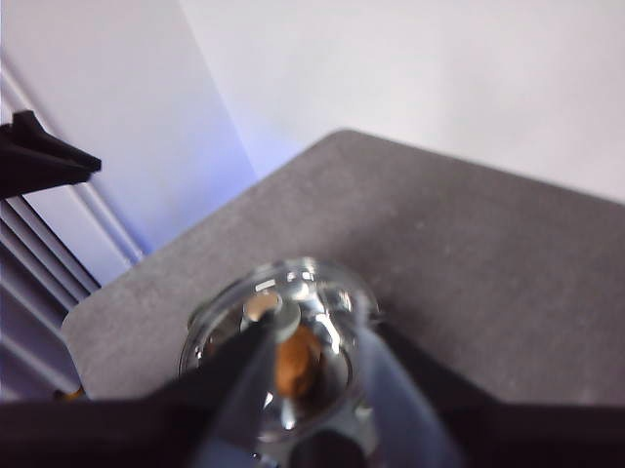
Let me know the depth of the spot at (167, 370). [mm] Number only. 677
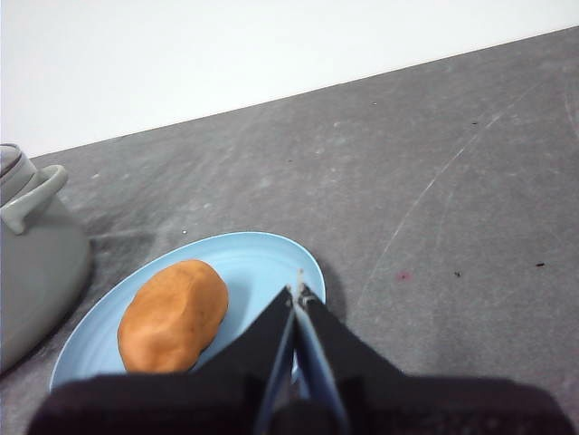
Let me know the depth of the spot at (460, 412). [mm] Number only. 53
